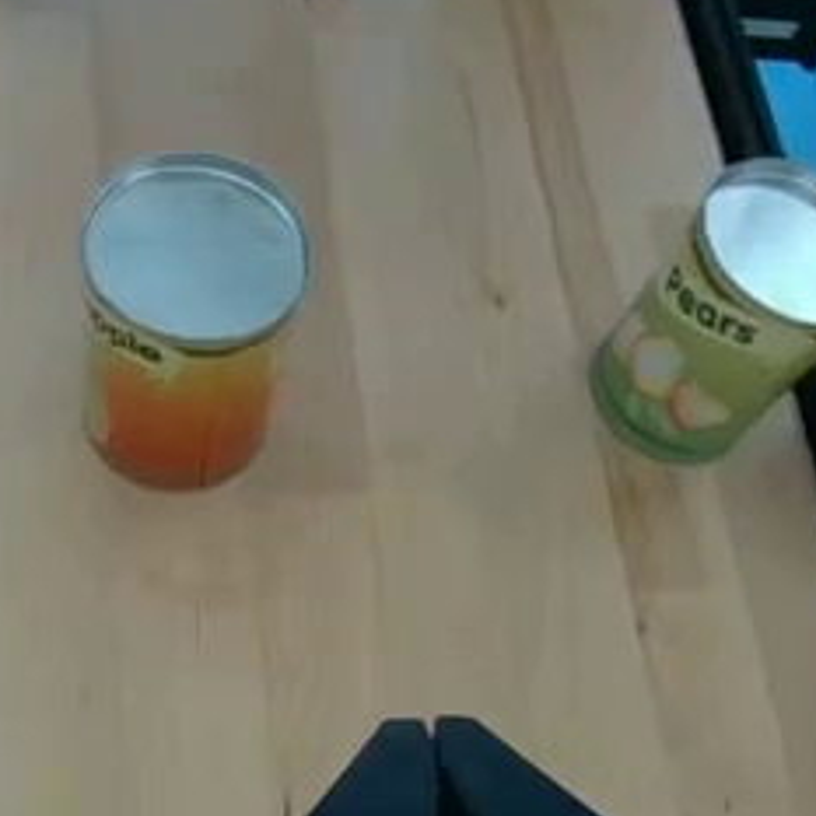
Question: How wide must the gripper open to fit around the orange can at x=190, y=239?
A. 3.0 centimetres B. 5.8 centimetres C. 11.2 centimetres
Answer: B. 5.8 centimetres

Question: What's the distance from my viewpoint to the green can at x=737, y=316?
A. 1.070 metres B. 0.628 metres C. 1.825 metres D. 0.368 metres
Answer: D. 0.368 metres

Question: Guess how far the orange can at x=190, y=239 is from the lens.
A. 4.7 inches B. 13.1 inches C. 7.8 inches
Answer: B. 13.1 inches

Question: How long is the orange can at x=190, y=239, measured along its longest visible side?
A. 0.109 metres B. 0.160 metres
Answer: A. 0.109 metres

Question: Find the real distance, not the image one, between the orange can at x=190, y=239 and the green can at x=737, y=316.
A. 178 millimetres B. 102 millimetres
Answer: A. 178 millimetres

